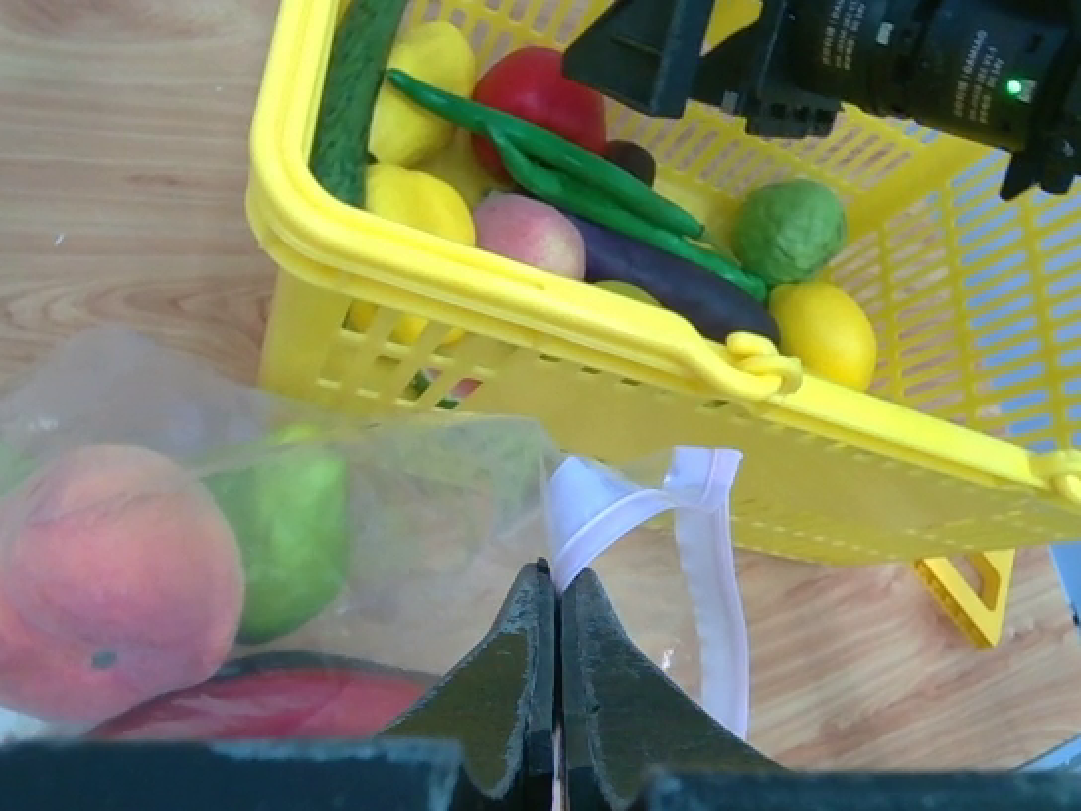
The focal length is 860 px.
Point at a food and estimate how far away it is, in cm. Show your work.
Position in the image: (789, 223)
Edges: (733, 243), (846, 221)
Size in the image = √((846 − 733)² + (243 − 221)²) = 115 px
Actual size ≈ 7.5 cm
Depth = focal length × actual size / size in the image = 860 × 7.5 / 115 = 56.1 cm
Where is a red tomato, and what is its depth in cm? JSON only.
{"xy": [525, 88], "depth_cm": 46.6}
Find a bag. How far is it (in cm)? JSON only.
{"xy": [314, 555], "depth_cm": 30.4}
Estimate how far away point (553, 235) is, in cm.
44.6
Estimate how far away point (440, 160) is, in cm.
48.0
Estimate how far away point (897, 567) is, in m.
0.612
